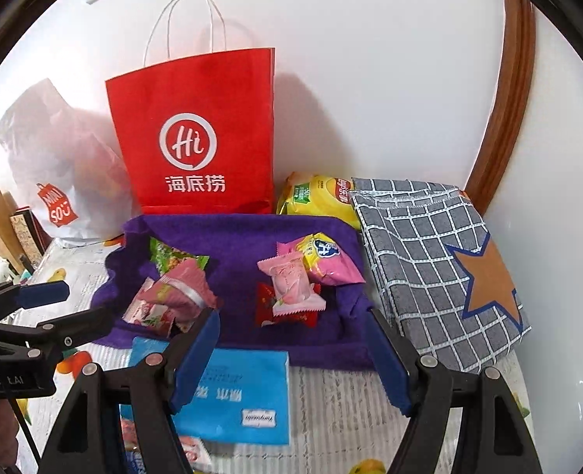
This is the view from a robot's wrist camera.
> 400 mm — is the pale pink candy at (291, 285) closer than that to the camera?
yes
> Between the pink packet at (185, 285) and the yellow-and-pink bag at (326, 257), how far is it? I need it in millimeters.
154
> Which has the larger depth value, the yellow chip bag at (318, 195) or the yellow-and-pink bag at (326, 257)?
yellow chip bag
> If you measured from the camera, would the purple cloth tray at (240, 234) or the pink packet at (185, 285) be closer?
pink packet
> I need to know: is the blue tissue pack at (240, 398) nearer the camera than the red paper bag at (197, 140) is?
yes
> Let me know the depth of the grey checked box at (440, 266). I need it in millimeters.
311
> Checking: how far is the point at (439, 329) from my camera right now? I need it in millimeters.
231
